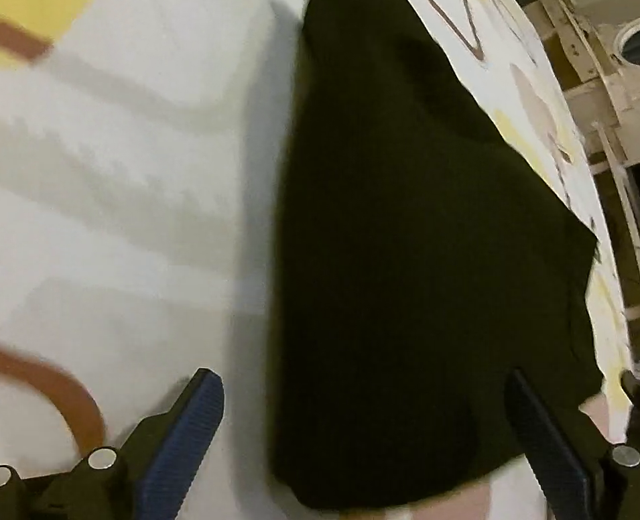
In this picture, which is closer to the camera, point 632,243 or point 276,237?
point 276,237

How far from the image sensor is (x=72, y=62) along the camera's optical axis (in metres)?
0.120

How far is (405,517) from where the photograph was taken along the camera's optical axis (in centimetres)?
16.8

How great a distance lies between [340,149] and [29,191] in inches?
4.36

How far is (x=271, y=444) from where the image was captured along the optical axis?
0.137m

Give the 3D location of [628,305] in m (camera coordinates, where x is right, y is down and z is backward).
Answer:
(1.456, 0.219, -1.543)

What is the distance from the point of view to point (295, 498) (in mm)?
135

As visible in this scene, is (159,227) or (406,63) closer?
(159,227)

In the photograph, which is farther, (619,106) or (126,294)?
(619,106)

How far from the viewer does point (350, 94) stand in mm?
157

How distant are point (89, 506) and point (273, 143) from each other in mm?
158

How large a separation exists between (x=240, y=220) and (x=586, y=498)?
5.61 inches

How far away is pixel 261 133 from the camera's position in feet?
0.581

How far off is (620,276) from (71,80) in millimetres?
2179

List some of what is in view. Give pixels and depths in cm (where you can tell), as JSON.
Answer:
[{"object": "mirror", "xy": [628, 70]}, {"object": "patterned bedspread", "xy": [25, 189], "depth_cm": 10.1}, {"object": "black pants", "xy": [415, 244]}]

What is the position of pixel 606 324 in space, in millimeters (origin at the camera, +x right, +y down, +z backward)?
(541, 124, -640)

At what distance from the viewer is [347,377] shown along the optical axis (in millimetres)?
132

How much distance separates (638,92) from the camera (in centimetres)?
200.0
